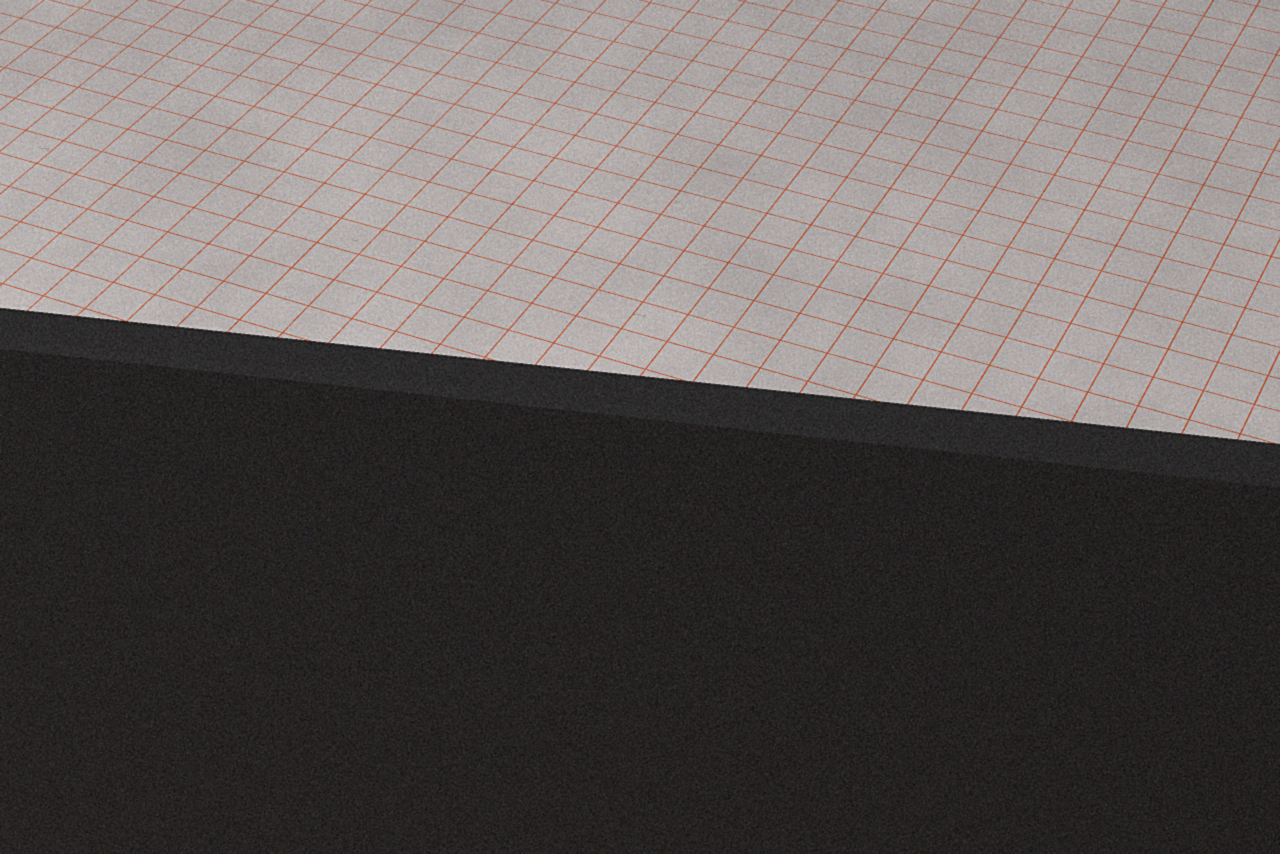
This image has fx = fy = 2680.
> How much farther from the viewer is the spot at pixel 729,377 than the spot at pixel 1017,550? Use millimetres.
365 millimeters
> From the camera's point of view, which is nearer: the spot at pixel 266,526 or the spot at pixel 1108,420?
the spot at pixel 266,526
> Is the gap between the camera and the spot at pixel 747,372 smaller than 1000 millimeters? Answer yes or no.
yes
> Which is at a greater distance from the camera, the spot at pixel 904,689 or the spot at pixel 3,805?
the spot at pixel 3,805
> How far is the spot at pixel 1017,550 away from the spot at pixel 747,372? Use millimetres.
368 millimeters
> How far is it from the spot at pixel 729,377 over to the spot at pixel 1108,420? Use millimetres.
102 millimeters
